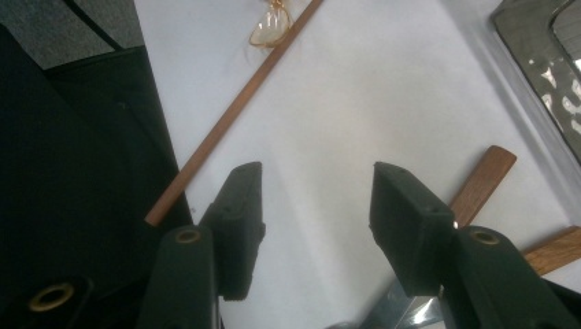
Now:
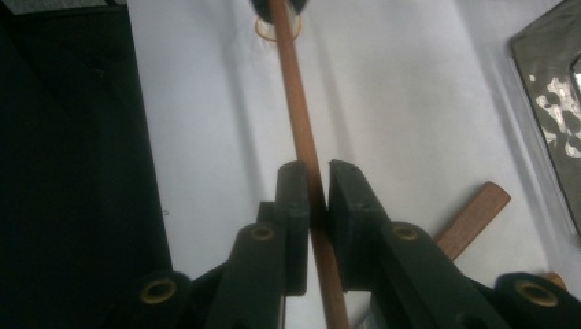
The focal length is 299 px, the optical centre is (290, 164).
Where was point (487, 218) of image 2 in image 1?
[496, 179]
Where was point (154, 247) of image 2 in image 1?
hidden
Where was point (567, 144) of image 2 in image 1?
[565, 100]
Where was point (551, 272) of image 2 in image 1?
[572, 225]
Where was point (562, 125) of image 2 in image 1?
[555, 85]
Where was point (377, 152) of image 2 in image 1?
[381, 133]
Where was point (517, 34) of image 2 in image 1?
[496, 10]
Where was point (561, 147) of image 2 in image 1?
[558, 104]
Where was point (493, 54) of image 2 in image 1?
[477, 30]
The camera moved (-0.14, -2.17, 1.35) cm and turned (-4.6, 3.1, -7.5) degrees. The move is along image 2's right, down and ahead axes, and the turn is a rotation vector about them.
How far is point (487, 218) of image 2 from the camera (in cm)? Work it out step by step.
Same point in image 1: (496, 179)
Lens distortion: small
Without the rotation = (496, 179) rotated by (4.6, -3.1, 7.5) degrees = (470, 180)
Parallax in y = 180 - 218 = -38 px
Pixels from centre = 180 - 164 = 16 px
Depth = (focal length * move down - pixels from centre * move ahead) / parallax = (299 * (-2.17) - 16 * 1.35) / (-38) = (-648.83 - 21.6) / (-38) = -670.43 / (-38) = 17.6 cm
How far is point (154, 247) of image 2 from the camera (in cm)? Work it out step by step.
Same point in image 1: hidden, so can't triangulate
Depth by eye ~ 17.0 cm
